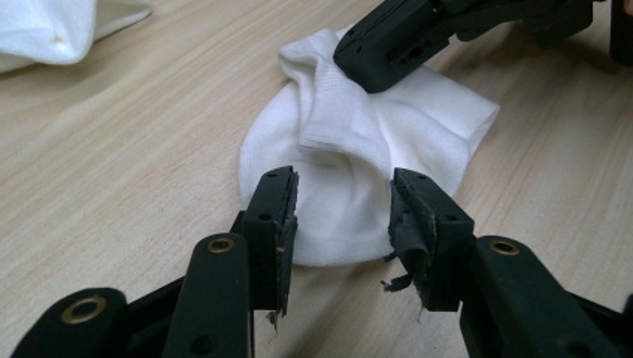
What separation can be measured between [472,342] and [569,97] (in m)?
0.153

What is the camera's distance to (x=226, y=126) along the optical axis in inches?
5.27

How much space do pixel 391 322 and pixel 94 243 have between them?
3.92 inches

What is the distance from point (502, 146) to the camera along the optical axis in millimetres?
140

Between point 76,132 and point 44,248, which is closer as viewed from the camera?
point 44,248

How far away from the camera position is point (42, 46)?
12.6 centimetres

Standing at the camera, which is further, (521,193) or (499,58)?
(499,58)

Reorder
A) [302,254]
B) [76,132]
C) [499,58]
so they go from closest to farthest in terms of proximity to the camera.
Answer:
[302,254] → [76,132] → [499,58]

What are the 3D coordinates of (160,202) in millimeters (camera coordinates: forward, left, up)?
(115, 56, -8)

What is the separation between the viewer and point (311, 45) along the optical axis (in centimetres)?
13.2

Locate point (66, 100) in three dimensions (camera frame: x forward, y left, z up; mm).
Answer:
(134, 104, 33)

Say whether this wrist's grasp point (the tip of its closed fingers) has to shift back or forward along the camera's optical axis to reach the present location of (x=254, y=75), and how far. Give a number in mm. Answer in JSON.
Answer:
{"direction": "forward", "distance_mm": 36}

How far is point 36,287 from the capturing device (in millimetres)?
98

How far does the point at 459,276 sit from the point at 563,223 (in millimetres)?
85

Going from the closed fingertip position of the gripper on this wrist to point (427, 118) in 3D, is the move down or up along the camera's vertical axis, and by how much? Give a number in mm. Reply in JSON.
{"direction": "up", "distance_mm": 30}

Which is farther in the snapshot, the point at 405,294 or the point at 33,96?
the point at 33,96

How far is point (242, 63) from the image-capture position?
15.3cm

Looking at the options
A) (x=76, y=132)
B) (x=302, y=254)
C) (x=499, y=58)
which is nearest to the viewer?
(x=302, y=254)

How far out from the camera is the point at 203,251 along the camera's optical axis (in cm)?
6.2

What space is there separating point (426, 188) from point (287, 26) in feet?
0.420

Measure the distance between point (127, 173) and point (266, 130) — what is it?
0.178ft

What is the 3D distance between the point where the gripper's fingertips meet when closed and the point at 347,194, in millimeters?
12

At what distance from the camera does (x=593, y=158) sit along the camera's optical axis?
14.1cm

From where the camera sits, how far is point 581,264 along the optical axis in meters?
0.116

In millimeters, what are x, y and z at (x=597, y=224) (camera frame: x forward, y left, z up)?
(125, -109, -18)

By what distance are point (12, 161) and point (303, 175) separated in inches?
4.26

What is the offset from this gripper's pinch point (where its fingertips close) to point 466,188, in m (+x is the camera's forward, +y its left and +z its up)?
(0.015, -0.050, 0.004)
